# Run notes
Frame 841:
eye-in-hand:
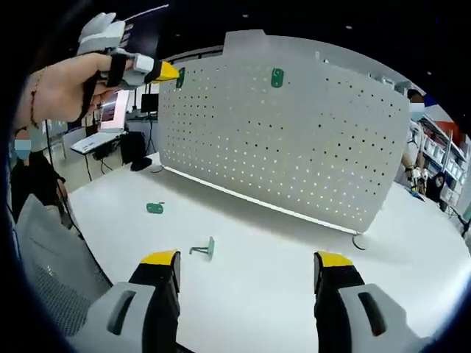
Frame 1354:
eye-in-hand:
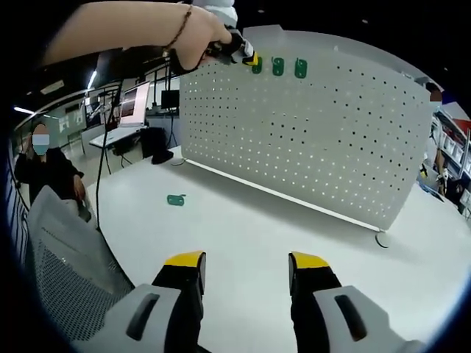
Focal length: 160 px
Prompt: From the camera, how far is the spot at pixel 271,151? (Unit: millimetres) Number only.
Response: 364

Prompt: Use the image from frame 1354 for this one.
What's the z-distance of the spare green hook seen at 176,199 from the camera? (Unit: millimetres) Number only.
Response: 333

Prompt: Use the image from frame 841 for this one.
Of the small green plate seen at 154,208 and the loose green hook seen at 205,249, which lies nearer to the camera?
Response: loose green hook

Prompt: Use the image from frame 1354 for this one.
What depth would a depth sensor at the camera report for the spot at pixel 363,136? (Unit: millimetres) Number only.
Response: 236

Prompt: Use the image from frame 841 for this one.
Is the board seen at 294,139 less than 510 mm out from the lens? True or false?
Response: true

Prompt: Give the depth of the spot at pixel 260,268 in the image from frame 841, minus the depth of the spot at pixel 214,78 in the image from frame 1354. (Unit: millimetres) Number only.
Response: -115

